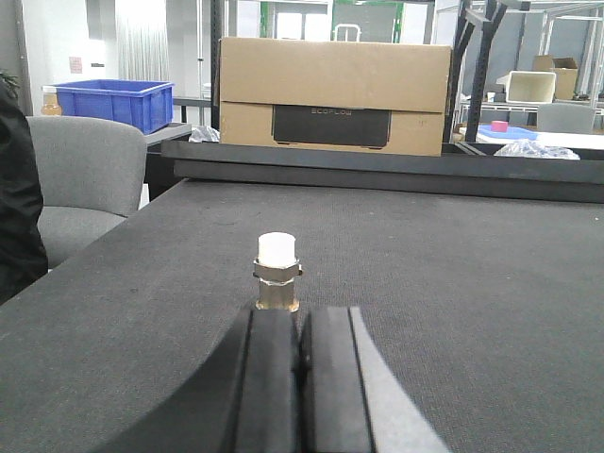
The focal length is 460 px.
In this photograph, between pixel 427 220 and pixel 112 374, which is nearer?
pixel 112 374

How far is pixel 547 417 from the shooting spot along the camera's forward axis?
339 millimetres

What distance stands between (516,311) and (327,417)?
484 millimetres

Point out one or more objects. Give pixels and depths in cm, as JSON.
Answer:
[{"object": "blue bin", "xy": [114, 99], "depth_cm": 130.5}, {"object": "cardboard box", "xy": [330, 94], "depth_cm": 88.8}]

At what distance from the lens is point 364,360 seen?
87mm

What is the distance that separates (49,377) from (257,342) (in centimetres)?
33.6

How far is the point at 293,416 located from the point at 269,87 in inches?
33.71

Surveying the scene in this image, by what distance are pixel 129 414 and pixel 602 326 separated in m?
0.447

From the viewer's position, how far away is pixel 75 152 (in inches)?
44.07

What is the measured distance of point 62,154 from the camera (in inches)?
43.35

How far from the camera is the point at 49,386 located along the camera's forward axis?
0.347 meters

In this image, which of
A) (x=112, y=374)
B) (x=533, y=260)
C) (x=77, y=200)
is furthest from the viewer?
(x=77, y=200)

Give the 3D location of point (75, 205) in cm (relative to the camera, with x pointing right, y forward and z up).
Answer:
(-51.4, 113.1, 0.1)

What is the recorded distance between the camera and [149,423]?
0.230 ft

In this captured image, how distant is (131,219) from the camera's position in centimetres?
72.6

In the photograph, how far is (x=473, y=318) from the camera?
47.3 cm

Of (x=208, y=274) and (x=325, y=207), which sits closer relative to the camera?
(x=208, y=274)

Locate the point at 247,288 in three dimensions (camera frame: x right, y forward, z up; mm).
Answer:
(-47, 514, -91)
